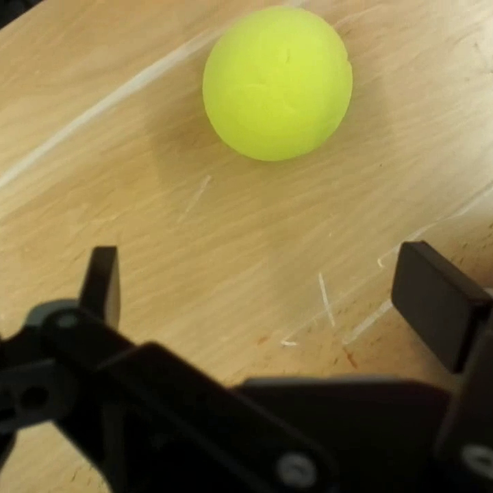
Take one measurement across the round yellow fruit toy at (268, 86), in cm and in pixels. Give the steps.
Physical size ≈ 6.0 cm
Endpoints: (204, 108), (347, 60)
Apparent size = √((347 − 204)² + (108 − 60)²) = 151 px
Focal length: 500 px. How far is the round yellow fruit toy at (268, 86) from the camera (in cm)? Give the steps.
Distance from the camera = focal length × physical size / apparent size = 500 × 6.0 / 151 = 19.9 cm
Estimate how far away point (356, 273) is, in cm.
24.6
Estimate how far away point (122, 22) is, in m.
0.239
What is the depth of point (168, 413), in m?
0.081
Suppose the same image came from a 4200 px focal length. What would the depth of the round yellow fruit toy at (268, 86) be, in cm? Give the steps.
Distance from the camera = focal length × physical size / apparent size = 4200 × 6.0 / 151 = 166.9 cm
